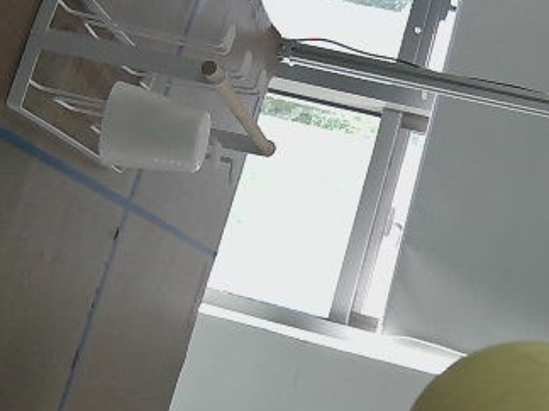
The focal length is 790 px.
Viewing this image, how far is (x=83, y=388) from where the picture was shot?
3.246ft

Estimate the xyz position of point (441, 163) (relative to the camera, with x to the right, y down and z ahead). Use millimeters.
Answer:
(550, -140, 2562)

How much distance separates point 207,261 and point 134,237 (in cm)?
31.7

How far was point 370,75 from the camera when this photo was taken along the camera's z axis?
135.7 centimetres

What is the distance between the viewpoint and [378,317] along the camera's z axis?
265.0 cm

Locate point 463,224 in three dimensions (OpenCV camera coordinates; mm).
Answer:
(610, 60, 2501)

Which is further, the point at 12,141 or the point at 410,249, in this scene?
the point at 410,249

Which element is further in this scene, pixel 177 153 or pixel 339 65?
pixel 339 65

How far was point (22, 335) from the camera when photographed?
82.5 cm

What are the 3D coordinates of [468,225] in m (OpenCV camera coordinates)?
(0.625, 0.066, 2.495)

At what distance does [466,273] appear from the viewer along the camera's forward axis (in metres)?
2.467

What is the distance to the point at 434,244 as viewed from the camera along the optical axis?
98.84 inches

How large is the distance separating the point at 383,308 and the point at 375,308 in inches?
5.98

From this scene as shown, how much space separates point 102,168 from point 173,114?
21.8 cm

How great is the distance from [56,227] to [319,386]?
5.602ft

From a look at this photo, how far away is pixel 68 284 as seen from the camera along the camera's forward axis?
88.9 centimetres

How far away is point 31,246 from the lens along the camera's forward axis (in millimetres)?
798

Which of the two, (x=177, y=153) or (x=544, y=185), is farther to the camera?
(x=544, y=185)

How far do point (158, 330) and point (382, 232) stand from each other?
5.366 feet

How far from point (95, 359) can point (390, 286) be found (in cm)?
163.2

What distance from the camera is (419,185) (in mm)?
2564

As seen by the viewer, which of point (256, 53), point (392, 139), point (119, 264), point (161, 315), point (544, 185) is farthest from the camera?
point (392, 139)

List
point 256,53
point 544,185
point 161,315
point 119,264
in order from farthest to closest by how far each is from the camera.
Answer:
point 544,185, point 256,53, point 161,315, point 119,264
